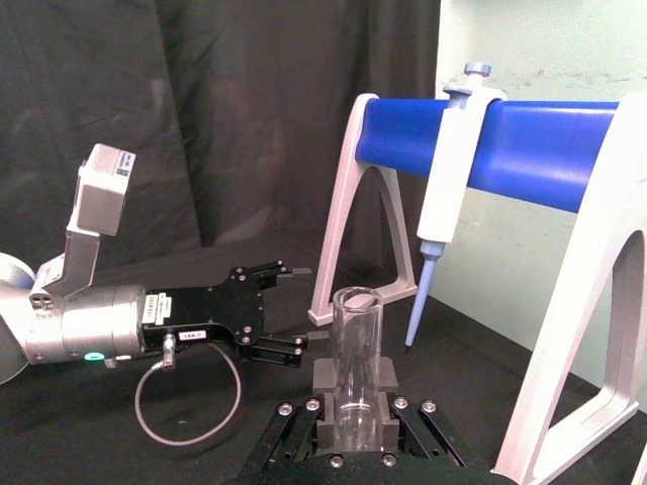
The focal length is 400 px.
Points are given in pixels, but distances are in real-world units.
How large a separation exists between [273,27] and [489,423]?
673mm

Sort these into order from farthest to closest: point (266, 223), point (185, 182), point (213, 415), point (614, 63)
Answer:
point (266, 223)
point (185, 182)
point (614, 63)
point (213, 415)

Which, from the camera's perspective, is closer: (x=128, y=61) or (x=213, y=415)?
(x=213, y=415)

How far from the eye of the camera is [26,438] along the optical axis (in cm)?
35.6

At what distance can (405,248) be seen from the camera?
546 millimetres

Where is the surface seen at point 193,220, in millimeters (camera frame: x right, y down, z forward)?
(-239, -42, 737)

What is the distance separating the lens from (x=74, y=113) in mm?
597

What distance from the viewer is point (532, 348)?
2.616ft

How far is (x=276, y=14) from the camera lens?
680 millimetres

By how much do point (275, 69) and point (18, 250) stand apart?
52.2 cm

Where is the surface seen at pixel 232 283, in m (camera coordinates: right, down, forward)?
(-0.082, 0.036, 0.358)

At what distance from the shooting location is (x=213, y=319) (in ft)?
1.063

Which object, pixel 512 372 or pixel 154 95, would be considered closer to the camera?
pixel 512 372

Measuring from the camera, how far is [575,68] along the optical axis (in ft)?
1.974

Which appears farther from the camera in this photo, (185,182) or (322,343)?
(185,182)

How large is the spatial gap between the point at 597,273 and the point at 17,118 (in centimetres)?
71.9

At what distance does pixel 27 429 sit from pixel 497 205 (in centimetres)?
78.4

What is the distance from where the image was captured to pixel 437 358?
444 millimetres

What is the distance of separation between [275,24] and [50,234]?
51.6cm

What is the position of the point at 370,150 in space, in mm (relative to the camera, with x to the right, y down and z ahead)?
(51, -101, 430)

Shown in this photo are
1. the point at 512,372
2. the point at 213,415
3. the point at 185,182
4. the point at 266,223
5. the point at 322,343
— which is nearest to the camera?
the point at 322,343

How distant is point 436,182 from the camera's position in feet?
1.007

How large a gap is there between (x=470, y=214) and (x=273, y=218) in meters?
0.416
